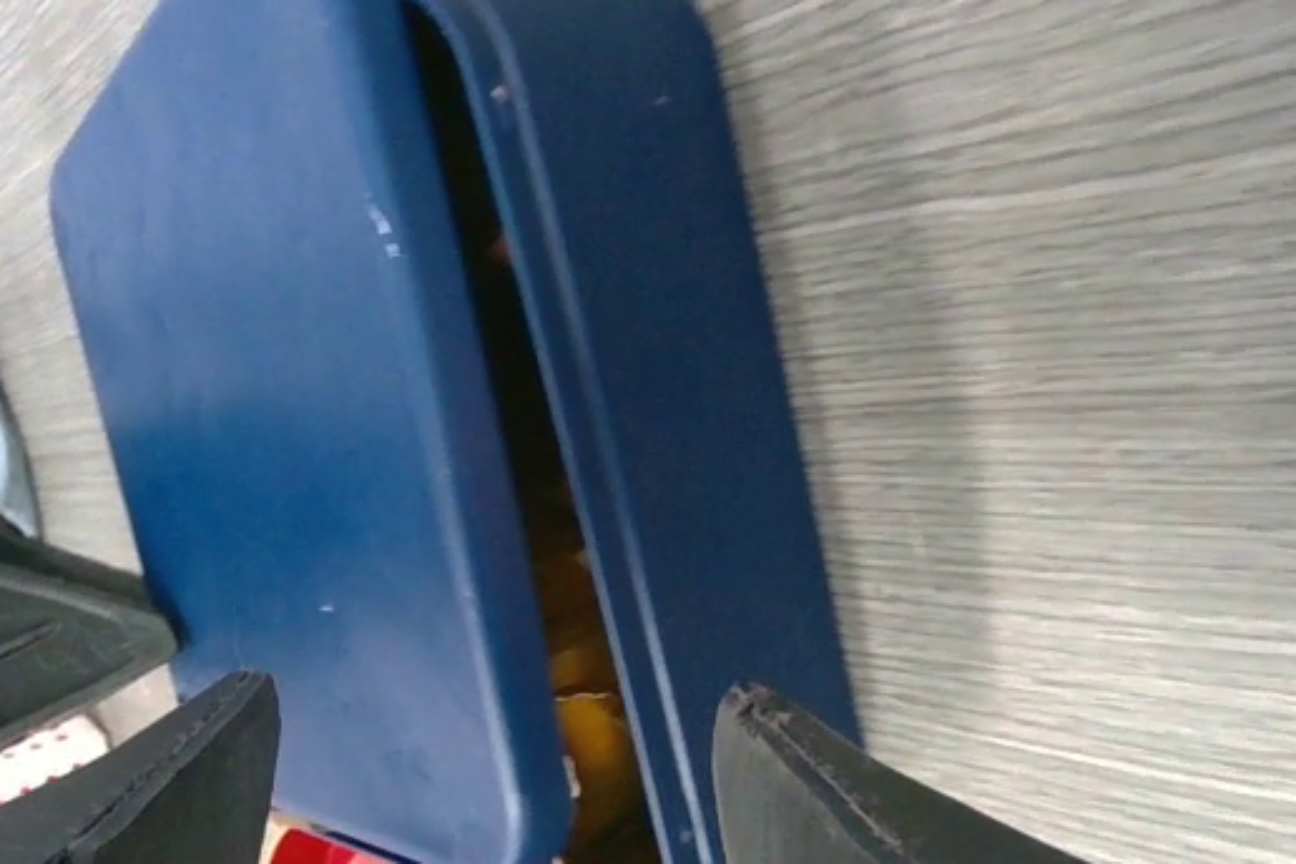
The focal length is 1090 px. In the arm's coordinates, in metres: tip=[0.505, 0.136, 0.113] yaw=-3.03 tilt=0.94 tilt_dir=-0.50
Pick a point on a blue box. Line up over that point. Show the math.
Blue box: pixel (408, 252)
Where the gripper would land: (871, 531)
Gap right in the image ≈ -0.048 m
Gap up in the image ≈ 0.054 m
Image right, in the arm's axes = (cos(yaw), sin(yaw)) = (cos(-3.03), sin(-3.03)) = (-0.994, -0.111)
Image up, in the arm's axes = (-sin(yaw), cos(yaw)) = (0.111, -0.994)
Move = gap right * image right + gap up * image up = -0.048 * (-0.994, -0.111) + 0.054 * (0.111, -0.994) = (0.054, -0.048) m
Target = tip + move = (0.505, 0.136) + (0.054, -0.048) = (0.559, 0.088) m
Length of the move = sqrt(0.054^2 + (-0.048)^2) = 0.072 m
Already lined up (within 0.02 m)? 0.072 >= 0.02, so no
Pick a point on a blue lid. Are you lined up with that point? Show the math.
Blue lid: pixel (244, 189)
Where the gripper would land: (871, 531)
Gap right in the image ≈ -0.103 m
Gap up in the image ≈ 0.062 m
Image right, in the arm's axes = (cos(yaw), sin(yaw)) = (cos(-3.03), sin(-3.03)) = (-0.994, -0.111)
Image up, in the arm's axes = (-sin(yaw), cos(yaw)) = (0.111, -0.994)
Move = gap right * image right + gap up * image up = -0.103 * (-0.994, -0.111) + 0.062 * (0.111, -0.994) = (0.109, -0.050) m
Target = tip + move = (0.505, 0.136) + (0.109, -0.050) = (0.614, 0.086) m
Length of the move = sqrt(0.109^2 + (-0.050)^2) = 0.120 m
Lined up (within 0.02 m)? 0.120 >= 0.02, so no
